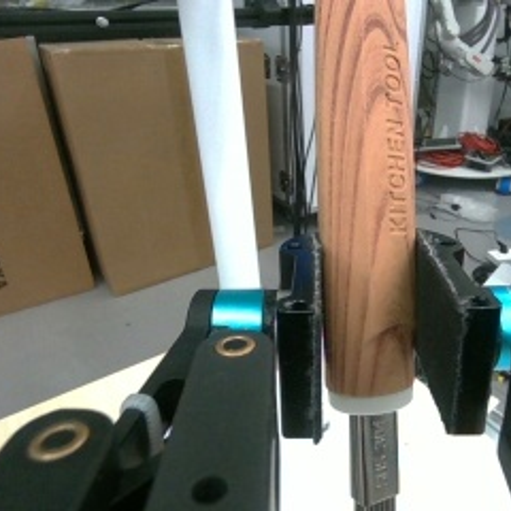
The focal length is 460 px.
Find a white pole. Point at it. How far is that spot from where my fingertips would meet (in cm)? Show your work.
Where the fingertips would meet: pixel (355, 281), depth ≈ 11.2 cm
White pole: pixel (220, 150), depth ≈ 20.0 cm
Ahead = object depth − fingertip depth = 20.0 − 11.2 = 8.8 cm
Right of the fingertips ≈ -5.1 cm
Down from the fingertips ≈ -5.2 cm
Distance = √(ahead² + right² + down²) = √(8.8² + (-5.1)² + (-5.2)²) = 11.4 cm
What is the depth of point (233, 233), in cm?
20.7
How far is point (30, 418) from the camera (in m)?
0.506
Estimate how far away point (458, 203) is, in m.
2.572
